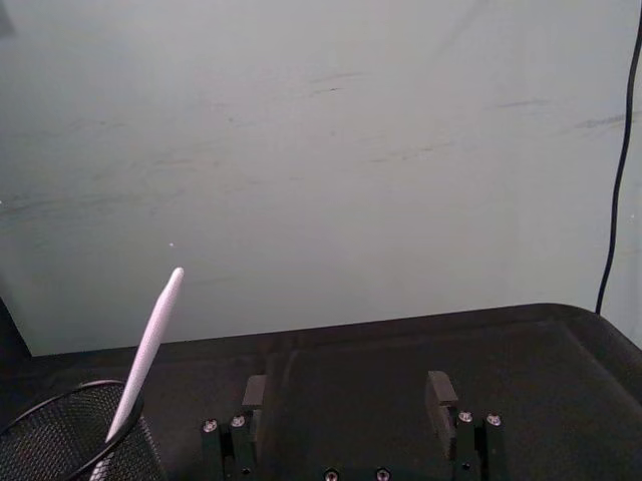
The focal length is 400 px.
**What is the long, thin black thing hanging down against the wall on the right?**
a cable

**How much is the distance from the point at (x=39, y=102) to the spot at (x=151, y=346) in mm?**
around 708 millimetres

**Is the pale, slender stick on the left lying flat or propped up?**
propped up at a slant

**Can you tell me whether the spot at (x=151, y=346) or the point at (x=125, y=123) is closer to the camera?**
the spot at (x=151, y=346)

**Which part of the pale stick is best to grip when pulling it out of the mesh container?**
its exposed upper part

